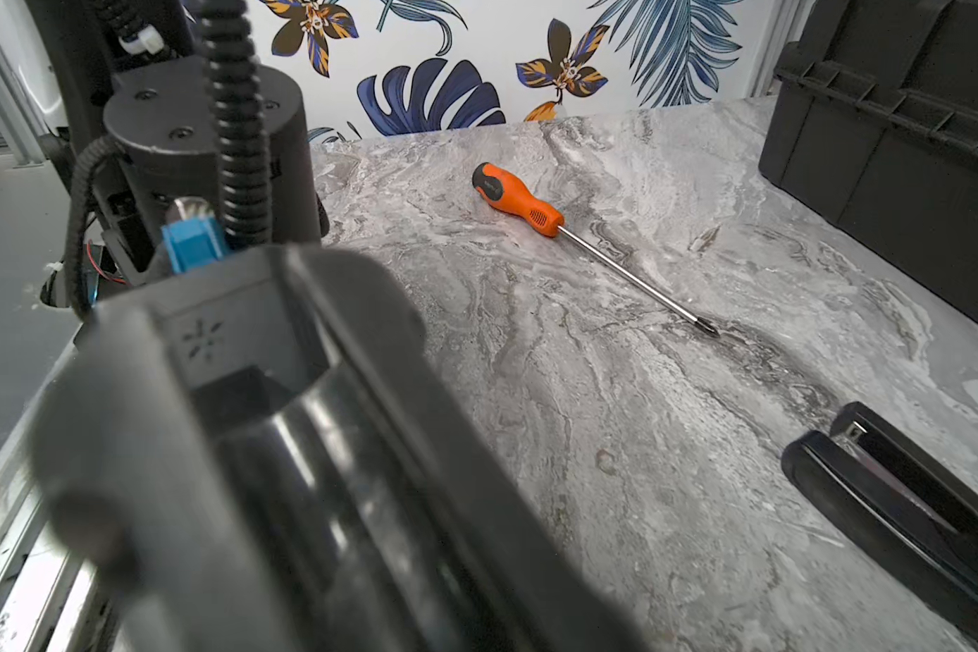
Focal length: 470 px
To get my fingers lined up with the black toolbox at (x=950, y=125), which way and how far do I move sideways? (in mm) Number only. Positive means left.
-347
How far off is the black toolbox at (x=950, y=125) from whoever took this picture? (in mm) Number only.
316
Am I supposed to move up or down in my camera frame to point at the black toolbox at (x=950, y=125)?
up
